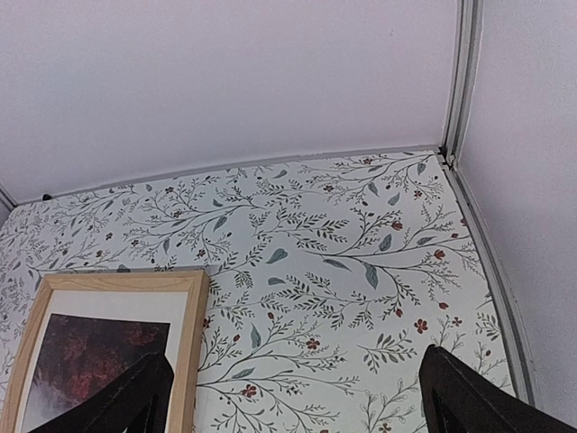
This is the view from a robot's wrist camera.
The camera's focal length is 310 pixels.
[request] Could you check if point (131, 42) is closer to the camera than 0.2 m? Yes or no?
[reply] No
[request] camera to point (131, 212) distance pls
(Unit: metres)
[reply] 0.535
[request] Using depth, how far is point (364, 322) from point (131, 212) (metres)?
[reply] 0.457
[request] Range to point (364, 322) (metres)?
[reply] 0.336
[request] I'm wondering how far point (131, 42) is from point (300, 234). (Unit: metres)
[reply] 0.411
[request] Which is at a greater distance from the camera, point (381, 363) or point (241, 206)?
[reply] point (241, 206)
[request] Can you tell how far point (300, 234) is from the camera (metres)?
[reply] 0.436
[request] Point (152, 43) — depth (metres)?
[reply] 0.403
